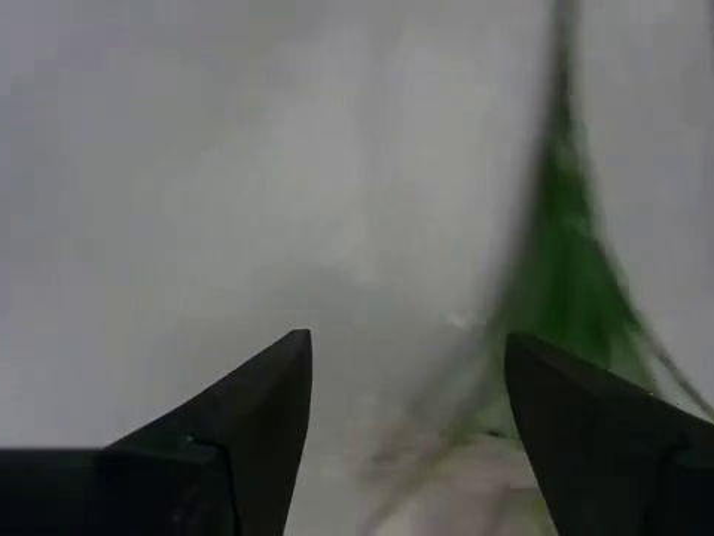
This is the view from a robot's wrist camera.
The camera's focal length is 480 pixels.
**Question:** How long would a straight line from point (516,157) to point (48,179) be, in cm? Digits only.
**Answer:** 18.0

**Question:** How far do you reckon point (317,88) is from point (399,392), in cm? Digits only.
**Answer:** 12.3

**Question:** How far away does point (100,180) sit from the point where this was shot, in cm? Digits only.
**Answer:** 17.9

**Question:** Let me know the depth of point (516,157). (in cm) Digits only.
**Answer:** 19.6

